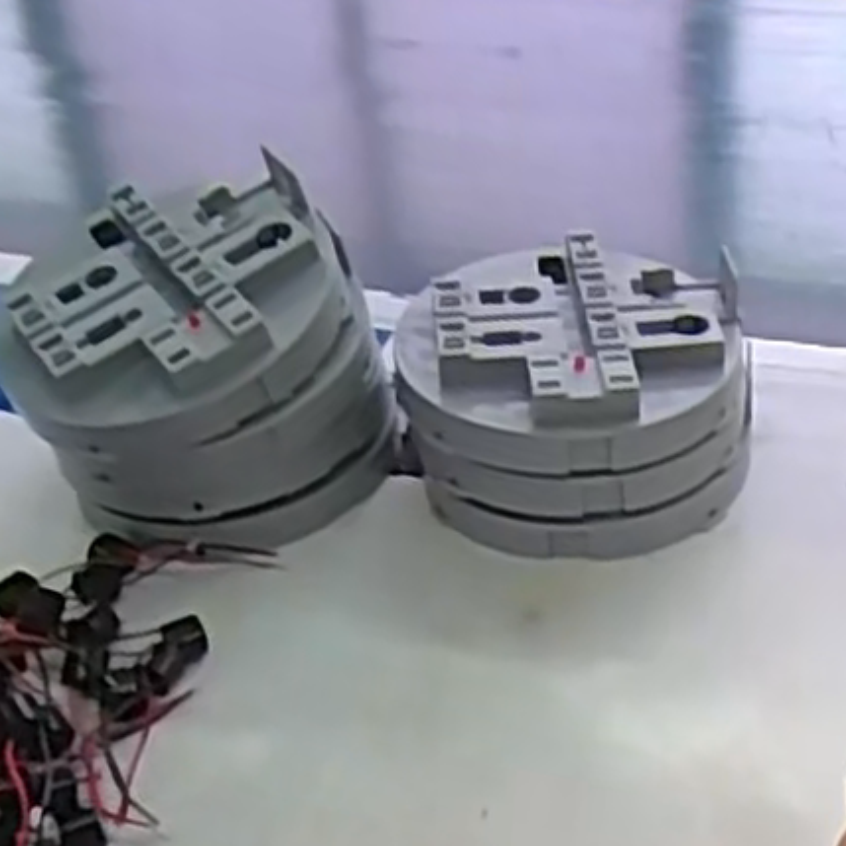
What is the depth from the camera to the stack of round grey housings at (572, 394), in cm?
43.6
